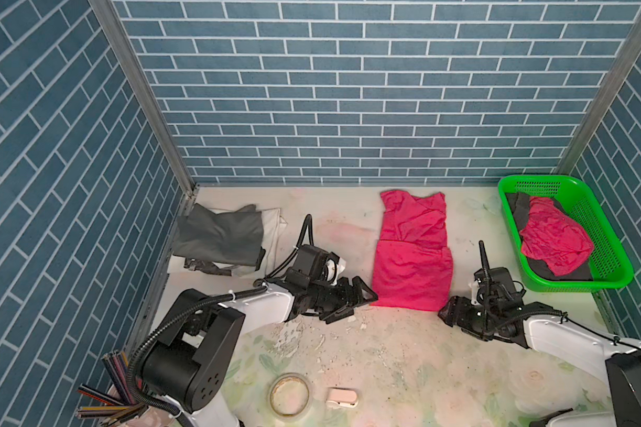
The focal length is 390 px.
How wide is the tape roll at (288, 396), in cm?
8.8
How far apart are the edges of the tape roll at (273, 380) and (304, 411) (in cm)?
9.3
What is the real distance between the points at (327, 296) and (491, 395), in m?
0.415
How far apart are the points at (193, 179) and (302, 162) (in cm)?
37.5
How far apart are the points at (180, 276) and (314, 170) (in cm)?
49.7
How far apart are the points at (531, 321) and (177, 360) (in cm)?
53.1
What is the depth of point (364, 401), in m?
0.824
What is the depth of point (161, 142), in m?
1.100
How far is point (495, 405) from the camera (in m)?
0.823
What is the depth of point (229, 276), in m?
1.010
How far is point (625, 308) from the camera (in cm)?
96.5
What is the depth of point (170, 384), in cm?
46.4
